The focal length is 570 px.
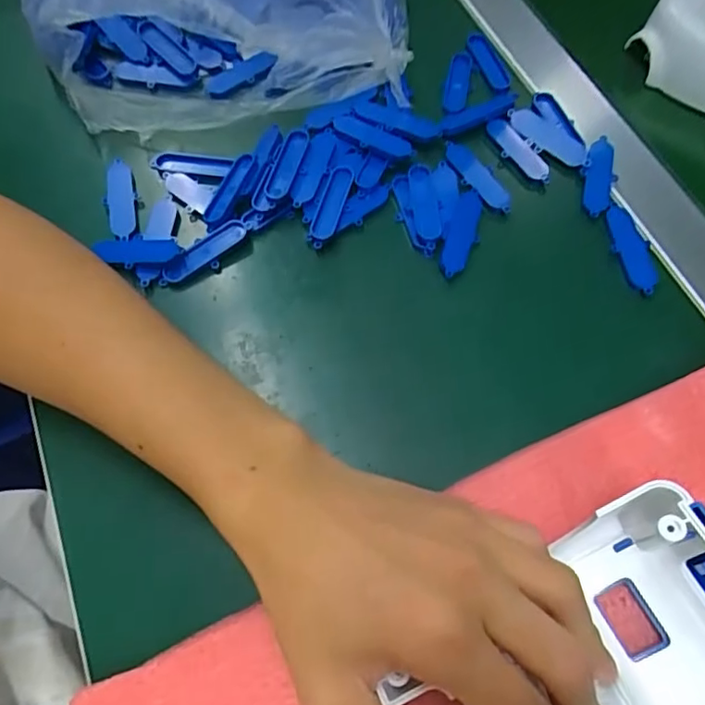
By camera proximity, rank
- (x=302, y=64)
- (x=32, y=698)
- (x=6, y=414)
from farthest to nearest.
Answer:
(x=6, y=414) → (x=302, y=64) → (x=32, y=698)

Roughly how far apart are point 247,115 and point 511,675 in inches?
12.31

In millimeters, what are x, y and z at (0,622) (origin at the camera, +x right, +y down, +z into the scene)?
(-176, 135, 284)

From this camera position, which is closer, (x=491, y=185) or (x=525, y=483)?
(x=525, y=483)

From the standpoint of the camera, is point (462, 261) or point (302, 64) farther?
point (302, 64)

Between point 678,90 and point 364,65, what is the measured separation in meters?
0.196

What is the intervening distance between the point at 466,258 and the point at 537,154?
0.284 feet

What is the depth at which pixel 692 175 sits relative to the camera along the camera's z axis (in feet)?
1.349

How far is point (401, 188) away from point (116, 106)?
195 mm

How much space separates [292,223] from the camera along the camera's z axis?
1.076ft

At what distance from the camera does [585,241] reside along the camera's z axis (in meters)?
0.317

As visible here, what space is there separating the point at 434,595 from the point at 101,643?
0.164m

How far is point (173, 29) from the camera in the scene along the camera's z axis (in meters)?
0.350

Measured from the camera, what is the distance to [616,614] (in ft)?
0.775

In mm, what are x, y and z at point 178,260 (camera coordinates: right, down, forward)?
(-96, -51, 311)

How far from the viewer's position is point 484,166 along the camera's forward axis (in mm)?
337

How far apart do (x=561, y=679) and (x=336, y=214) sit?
0.807ft

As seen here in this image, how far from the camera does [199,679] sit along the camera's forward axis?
230 millimetres

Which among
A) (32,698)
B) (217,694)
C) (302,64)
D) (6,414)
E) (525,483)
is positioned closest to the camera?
(217,694)

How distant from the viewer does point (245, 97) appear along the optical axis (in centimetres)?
35.0

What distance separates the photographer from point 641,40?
361mm

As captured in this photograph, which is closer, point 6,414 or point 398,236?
point 398,236

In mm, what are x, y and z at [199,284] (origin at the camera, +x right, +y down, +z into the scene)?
(-86, -38, 317)
